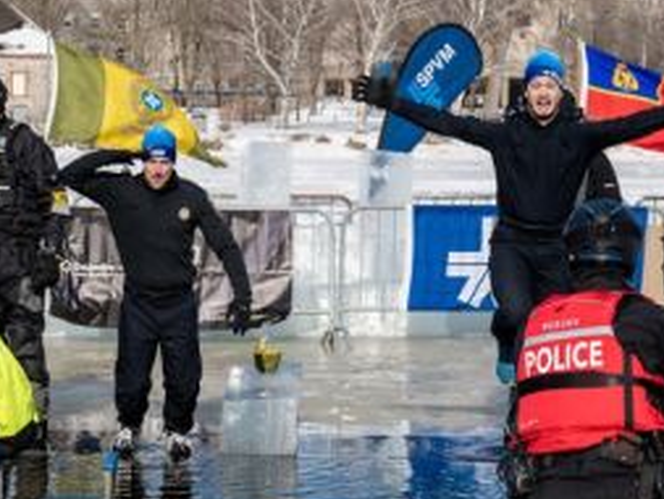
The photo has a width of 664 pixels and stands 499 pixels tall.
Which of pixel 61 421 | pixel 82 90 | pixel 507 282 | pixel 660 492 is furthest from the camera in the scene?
pixel 82 90

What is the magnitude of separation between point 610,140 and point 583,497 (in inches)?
153

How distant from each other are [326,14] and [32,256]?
56.1 meters

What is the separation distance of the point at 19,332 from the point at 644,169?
3649 centimetres

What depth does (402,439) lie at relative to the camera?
1117 cm

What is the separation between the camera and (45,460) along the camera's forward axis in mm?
9946

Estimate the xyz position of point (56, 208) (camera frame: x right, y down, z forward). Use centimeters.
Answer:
(-175, -26, 1160)

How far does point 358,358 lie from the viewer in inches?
593

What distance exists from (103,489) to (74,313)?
8846 mm

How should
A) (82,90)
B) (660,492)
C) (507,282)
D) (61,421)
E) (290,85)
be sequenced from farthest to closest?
(290,85) → (82,90) → (61,421) → (507,282) → (660,492)

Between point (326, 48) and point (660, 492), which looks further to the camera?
point (326, 48)

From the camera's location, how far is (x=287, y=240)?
1567 centimetres

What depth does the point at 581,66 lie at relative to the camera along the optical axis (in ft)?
53.1

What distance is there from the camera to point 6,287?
33.9 ft

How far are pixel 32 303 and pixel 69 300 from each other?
5095 mm

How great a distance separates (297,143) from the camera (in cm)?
5205

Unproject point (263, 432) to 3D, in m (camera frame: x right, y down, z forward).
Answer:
(-0.39, 1.04, 10.43)

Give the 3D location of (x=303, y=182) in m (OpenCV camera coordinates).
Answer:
(-0.60, -1.40, 38.32)

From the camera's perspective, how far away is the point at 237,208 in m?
15.6

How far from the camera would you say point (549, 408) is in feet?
18.8

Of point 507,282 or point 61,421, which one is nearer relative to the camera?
point 507,282

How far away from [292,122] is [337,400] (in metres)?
50.9

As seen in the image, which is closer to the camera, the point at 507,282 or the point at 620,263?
the point at 620,263
